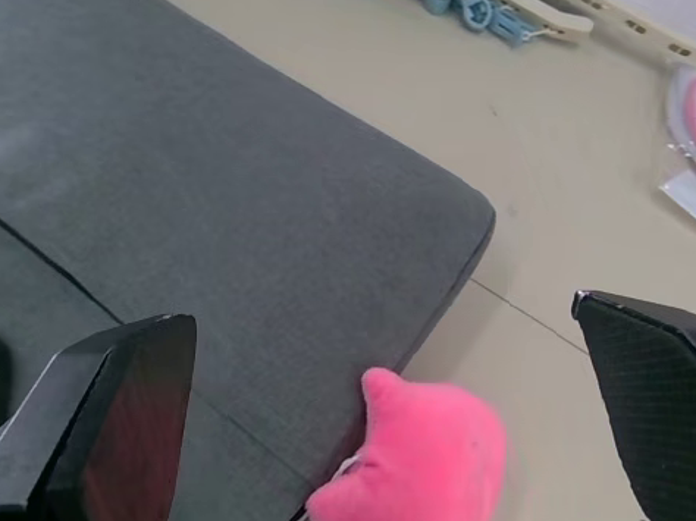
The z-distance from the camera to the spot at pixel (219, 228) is 30.5 cm.
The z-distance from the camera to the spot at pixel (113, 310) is 26.3 cm.
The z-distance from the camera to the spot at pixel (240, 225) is 31.0 cm.
